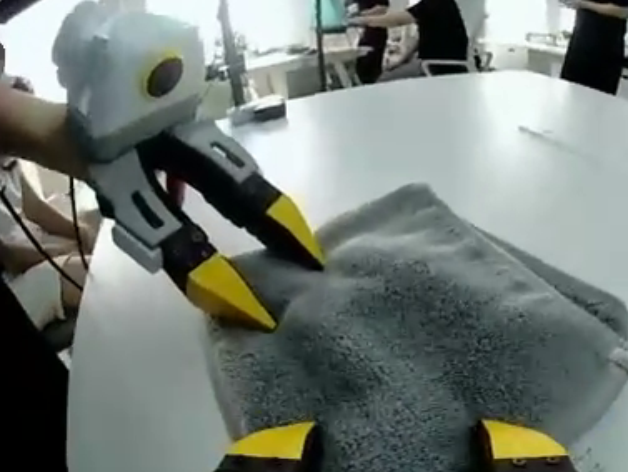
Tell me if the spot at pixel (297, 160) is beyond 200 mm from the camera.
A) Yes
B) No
A
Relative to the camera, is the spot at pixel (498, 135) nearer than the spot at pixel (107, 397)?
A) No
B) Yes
A
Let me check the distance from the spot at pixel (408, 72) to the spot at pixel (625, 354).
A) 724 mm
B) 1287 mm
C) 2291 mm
C
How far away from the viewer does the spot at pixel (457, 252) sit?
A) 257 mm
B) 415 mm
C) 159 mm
C
